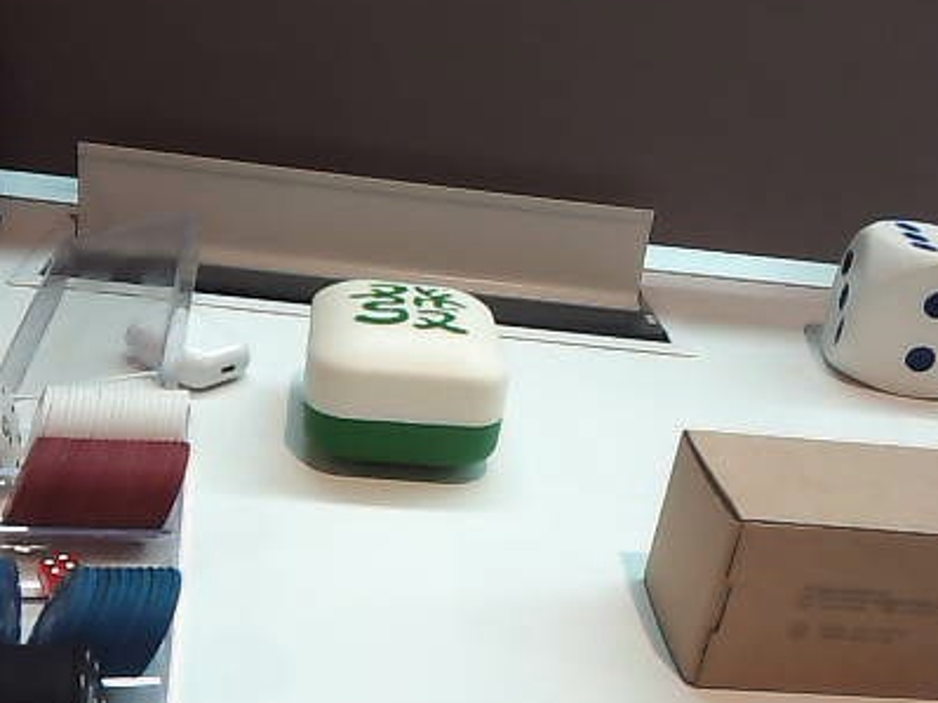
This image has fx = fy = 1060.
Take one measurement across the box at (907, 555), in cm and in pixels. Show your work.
Physical size ≈ 8.8 cm
Edges: (899, 695), (914, 449)
Size in the image = sqrt((914 - 899)^2 + (695 - 449)^2) = 246 px
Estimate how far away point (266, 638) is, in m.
0.359
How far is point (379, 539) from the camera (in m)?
0.419
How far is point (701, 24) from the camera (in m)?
0.662
